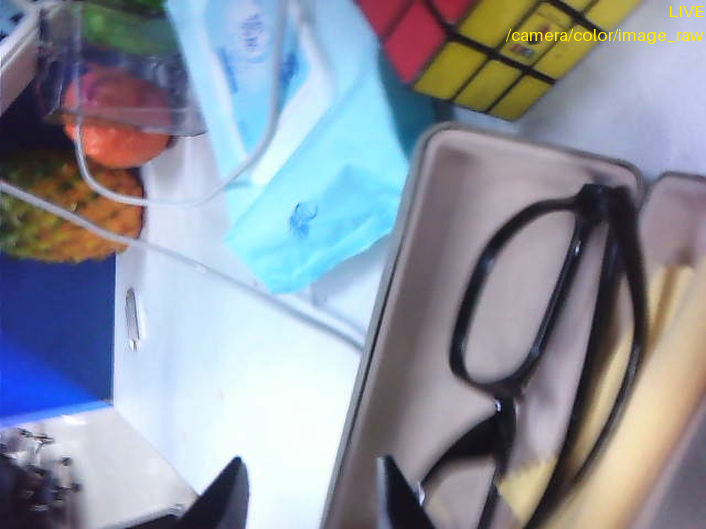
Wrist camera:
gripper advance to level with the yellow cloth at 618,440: 1 inch
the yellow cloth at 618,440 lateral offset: Right: 3 inches
